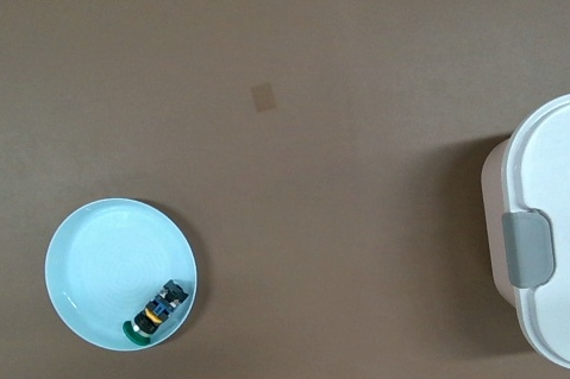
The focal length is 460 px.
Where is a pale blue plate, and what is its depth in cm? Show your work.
Position in the image: (117, 250)
Endpoints: (45, 274), (195, 274)
Span in the image = 195 − 45 = 150 px
True span ≈ 18.3 cm
Depth = focal length × true span / span in the image = 460 × 18.3 / 150 = 56.1 cm
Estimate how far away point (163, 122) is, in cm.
53.7
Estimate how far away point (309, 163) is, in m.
0.532
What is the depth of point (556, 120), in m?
0.363
